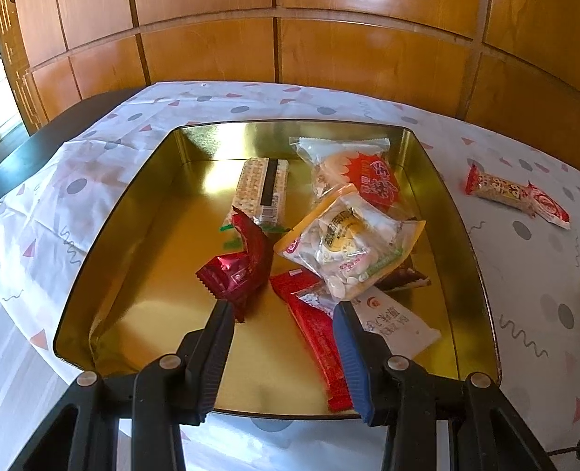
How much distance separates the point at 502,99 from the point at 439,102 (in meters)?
0.140

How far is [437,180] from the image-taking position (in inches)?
8.90

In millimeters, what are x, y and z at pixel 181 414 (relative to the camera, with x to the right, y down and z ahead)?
(-29, 48, 62)

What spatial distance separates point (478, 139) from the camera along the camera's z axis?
39.4 cm

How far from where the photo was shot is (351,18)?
40.5 cm

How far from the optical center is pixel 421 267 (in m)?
0.226

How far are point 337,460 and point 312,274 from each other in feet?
0.455

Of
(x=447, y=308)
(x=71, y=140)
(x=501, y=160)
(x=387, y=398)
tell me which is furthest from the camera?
(x=71, y=140)

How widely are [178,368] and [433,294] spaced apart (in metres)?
0.201

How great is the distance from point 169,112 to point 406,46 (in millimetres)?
452

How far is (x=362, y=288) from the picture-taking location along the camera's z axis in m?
0.171

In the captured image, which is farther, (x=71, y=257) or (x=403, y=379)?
(x=71, y=257)

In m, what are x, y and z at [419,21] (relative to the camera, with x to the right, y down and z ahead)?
(0.233, -0.378, 0.363)

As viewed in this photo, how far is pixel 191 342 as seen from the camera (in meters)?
0.085

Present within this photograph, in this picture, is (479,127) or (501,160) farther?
(479,127)

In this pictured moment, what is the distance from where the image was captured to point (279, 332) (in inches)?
7.74

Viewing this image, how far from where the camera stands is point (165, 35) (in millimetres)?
517

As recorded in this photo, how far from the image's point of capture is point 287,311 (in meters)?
0.207

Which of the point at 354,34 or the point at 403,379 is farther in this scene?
the point at 354,34

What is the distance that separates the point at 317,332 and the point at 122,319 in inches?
6.07

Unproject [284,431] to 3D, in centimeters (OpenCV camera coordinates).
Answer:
(-0.3, 12.4, 15.0)

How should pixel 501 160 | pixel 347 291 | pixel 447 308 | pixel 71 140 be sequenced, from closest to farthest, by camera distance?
pixel 347 291 < pixel 447 308 < pixel 501 160 < pixel 71 140

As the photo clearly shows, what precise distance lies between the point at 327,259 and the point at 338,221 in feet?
0.090
